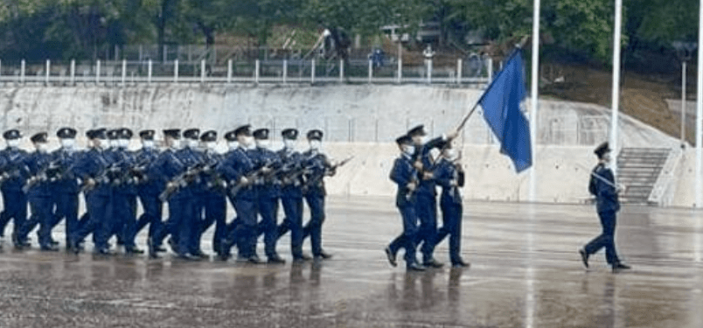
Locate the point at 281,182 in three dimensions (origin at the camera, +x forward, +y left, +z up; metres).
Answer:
(18.48, 0.84, -0.22)

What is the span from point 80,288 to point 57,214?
5.93 m

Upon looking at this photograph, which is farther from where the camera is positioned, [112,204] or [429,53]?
[429,53]

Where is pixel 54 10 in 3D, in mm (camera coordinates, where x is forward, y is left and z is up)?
(67562, 13129, 6767)

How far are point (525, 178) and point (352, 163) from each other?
17.5 feet

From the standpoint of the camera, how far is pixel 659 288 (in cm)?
1611

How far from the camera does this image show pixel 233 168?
18.7 metres

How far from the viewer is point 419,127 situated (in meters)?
18.1

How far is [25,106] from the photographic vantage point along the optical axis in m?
59.9

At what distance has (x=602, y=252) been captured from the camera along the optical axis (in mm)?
21719

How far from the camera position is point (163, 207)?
2262 cm

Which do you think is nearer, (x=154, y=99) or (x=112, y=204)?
(x=112, y=204)

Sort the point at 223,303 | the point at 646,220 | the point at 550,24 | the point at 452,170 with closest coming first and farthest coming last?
1. the point at 223,303
2. the point at 452,170
3. the point at 646,220
4. the point at 550,24

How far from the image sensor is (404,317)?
13180 mm

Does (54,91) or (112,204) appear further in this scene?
(54,91)

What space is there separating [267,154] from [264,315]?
5748 mm

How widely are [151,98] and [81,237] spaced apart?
37822 millimetres

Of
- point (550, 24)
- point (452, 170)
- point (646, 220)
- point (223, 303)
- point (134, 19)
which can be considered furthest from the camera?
point (134, 19)

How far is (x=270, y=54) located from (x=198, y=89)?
5.30 m

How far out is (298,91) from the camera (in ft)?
184

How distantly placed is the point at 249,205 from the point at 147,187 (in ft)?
6.31

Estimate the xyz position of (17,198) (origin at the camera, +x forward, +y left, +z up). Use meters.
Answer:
(21.38, 4.68, -0.49)

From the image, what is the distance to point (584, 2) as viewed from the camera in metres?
52.9
